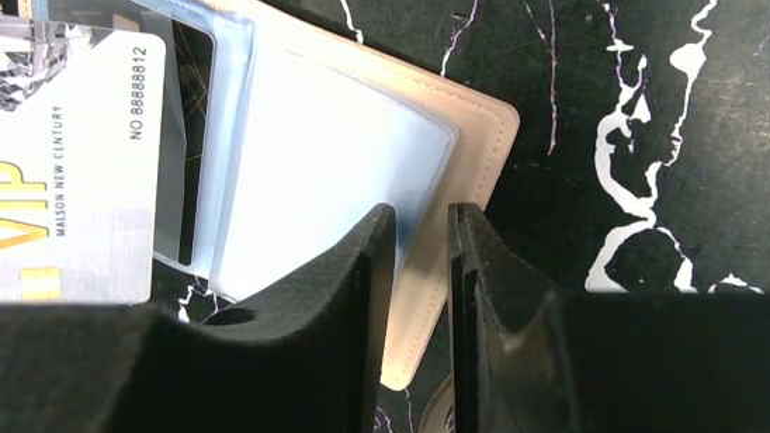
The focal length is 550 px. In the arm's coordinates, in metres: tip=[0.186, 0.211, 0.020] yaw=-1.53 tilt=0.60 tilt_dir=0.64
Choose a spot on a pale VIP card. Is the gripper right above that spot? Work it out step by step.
Pale VIP card: at (79, 85)
Spot straight below the gripper: (422, 209)
Offset right in the picture: about -0.072 m
Offset up in the picture: about 0.037 m
Picture right, in the arm's axes = (cos(yaw), sin(yaw)) = (cos(-1.53), sin(-1.53)) = (0.041, -0.999)
Picture up, in the arm's axes = (-sin(yaw), cos(yaw)) = (0.999, 0.041)
Move = offset right * picture right + offset up * picture up = -0.072 * (0.041, -0.999) + 0.037 * (0.999, 0.041) = (0.034, 0.073) m
New position = tip + move = (0.186, 0.211) + (0.034, 0.073) = (0.220, 0.284) m
Distance to move = sqrt(0.034^2 + 0.073^2) = 0.081 m
Lined up (within 0.02 m)? 0.081 >= 0.02, so no
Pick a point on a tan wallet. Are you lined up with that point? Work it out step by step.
Tan wallet: at (485, 123)
Spot straight below the gripper: (422, 209)
Offset right in the picture: about 0.015 m
Offset up in the picture: about 0.025 m
Picture right, in the arm's axes = (cos(yaw), sin(yaw)) = (cos(-1.53), sin(-1.53)) = (0.041, -0.999)
Picture up, in the arm's axes = (-sin(yaw), cos(yaw)) = (0.999, 0.041)
Move = offset right * picture right + offset up * picture up = 0.015 * (0.041, -0.999) + 0.025 * (0.999, 0.041) = (0.026, -0.014) m
New position = tip + move = (0.186, 0.211) + (0.026, -0.014) = (0.212, 0.197) m
Distance to move = sqrt(0.026^2 + (-0.014)^2) = 0.030 m
Lined up (within 0.02 m)? 0.030 >= 0.02, so no
